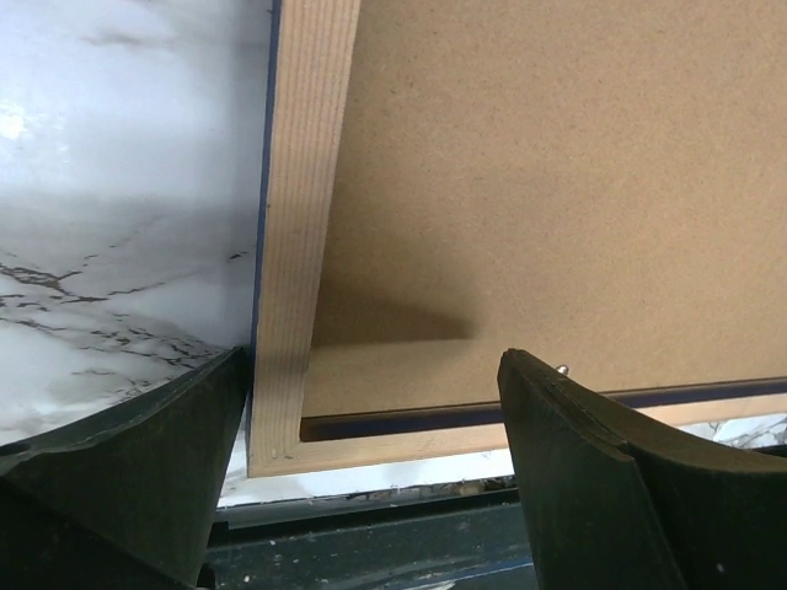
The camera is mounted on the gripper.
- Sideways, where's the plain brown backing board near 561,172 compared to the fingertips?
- Something like 5.9 cm right.
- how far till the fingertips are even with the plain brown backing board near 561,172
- Looks like 4.8 cm.
